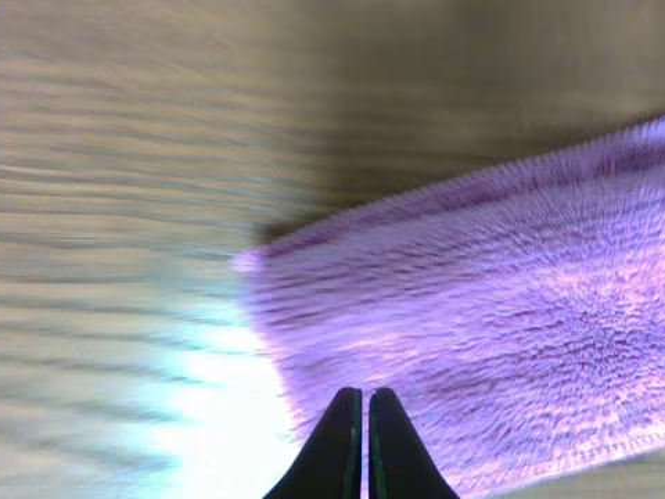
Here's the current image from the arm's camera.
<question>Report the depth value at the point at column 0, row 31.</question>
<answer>around 5.8 inches</answer>
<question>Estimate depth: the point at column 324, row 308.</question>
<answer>around 6.1 inches</answer>
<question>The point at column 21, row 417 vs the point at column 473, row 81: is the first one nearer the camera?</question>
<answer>nope</answer>
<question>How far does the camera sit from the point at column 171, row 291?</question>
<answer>around 6.1 inches</answer>
